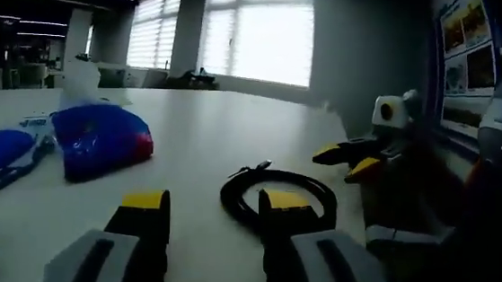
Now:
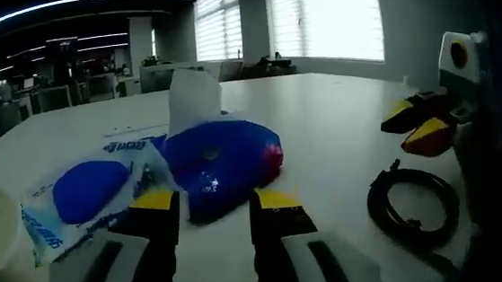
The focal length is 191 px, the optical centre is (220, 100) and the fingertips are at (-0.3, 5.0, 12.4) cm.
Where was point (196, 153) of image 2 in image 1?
[77, 126]
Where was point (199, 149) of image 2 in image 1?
[80, 123]
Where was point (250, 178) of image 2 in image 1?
[116, 153]
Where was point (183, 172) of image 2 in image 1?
[64, 139]
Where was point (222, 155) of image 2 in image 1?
[95, 130]
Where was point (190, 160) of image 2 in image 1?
[72, 131]
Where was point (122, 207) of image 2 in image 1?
[23, 164]
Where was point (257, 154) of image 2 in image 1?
[126, 136]
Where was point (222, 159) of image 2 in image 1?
[94, 133]
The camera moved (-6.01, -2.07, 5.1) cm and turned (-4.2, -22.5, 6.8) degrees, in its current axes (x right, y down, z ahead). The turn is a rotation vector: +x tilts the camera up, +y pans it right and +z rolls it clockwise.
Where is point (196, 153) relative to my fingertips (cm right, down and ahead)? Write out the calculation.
Match in image 1: (77, 126)
Lens distortion: too large to triangulate
Depth ≈ 17.8 cm
Right of the camera ≈ -2.4 cm
Down from the camera ≈ 5.1 cm
From the fingertips = (right, down, depth) - fingertips = (-2.4, 5.1, 17.8) - (-0.3, 5.0, 12.4) = (-2.1, 0.1, 5.4) cm
Between the fingers? no
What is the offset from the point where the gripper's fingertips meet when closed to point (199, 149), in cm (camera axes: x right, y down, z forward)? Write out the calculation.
Match in image 1: (80, 123)
Lens distortion: too large to triangulate
Depth ≈ 18.1 cm
Right of the camera ≈ -2.0 cm
Down from the camera ≈ 4.8 cm
From the fingertips = (right, down, depth) - fingertips = (-2.0, 4.8, 18.1) - (-0.3, 5.0, 12.4) = (-1.7, -0.2, 5.7) cm
Between the fingers? no
